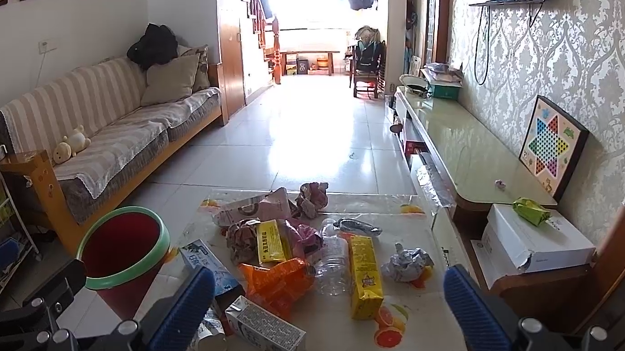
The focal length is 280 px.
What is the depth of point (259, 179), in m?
1.600
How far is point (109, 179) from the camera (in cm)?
100.9
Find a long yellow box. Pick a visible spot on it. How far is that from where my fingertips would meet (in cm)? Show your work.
Where the fingertips would meet: at (331, 264), depth ≈ 12.9 cm
Long yellow box: at (365, 276), depth ≈ 39.1 cm
Forward = object depth - fingertip depth = 39.1 - 12.9 = 26.2 cm
Right of the fingertips ≈ 5.2 cm
Down from the fingertips ≈ 9.2 cm
Distance = sqrt(forward^2 + right^2 + down^2) = sqrt(26.2^2 + 5.2^2 + 9.2^2) = 28.3 cm
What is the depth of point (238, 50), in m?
2.552
